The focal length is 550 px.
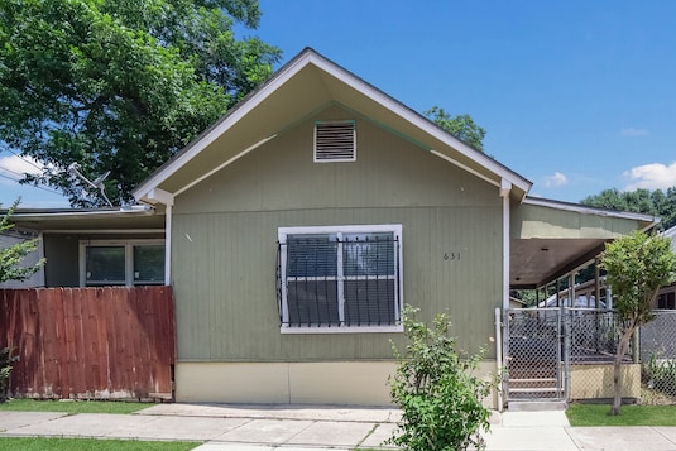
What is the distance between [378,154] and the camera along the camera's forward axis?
8431 millimetres

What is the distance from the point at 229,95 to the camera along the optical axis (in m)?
17.6

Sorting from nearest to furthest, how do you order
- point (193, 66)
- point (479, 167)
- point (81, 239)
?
point (479, 167) < point (81, 239) < point (193, 66)

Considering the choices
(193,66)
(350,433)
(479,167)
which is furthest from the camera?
(193,66)

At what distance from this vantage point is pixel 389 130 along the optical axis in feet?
27.5

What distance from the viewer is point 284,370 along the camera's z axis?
8431mm

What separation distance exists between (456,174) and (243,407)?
4739mm

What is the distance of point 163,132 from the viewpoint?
1562cm

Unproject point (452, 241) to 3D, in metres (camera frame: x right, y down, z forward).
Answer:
(1.73, 0.25, 8.20)

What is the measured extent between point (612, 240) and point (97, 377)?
826 cm

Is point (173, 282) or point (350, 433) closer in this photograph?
point (350, 433)

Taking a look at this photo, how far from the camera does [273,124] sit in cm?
837

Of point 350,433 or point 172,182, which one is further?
point 172,182

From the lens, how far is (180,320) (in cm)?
871

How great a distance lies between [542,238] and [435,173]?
1.89m

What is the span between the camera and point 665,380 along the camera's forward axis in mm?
8059

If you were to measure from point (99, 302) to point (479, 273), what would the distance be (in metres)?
5.86

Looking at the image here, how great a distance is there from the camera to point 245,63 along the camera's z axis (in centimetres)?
1808

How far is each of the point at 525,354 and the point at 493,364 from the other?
1.70 feet

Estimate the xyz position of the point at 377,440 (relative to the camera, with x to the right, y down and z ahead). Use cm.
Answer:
(45, 247, 632)

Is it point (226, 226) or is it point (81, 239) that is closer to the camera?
point (226, 226)

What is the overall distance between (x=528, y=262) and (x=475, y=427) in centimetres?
833

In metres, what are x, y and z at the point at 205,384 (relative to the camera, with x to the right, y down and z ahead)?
(-2.05, 2.46, 8.62)
